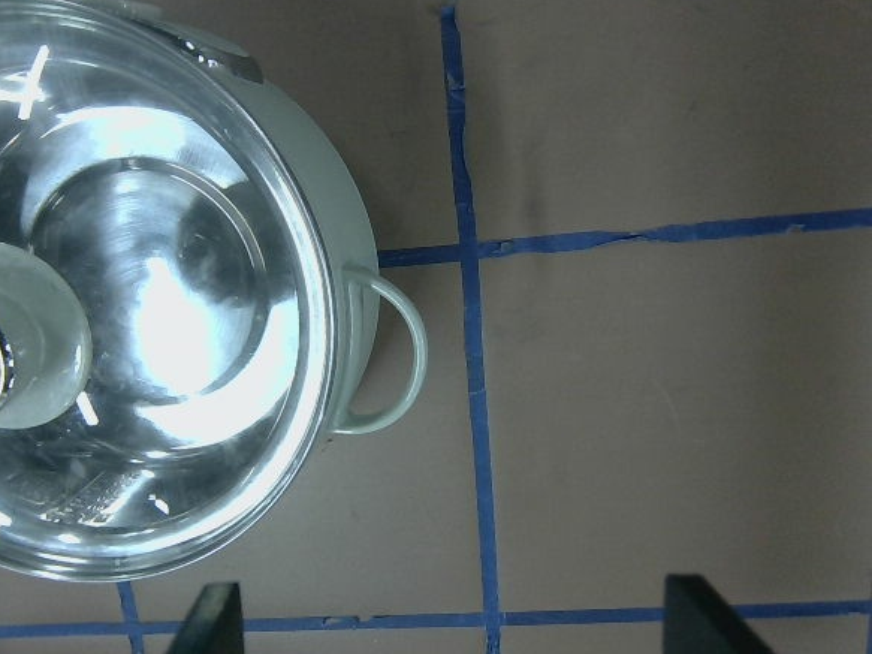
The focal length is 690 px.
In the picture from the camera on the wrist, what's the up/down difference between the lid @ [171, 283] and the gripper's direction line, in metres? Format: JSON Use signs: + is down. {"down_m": -0.071}
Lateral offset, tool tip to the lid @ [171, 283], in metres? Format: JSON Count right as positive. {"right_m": -0.126}
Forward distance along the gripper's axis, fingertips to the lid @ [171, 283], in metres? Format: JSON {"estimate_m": 0.197}
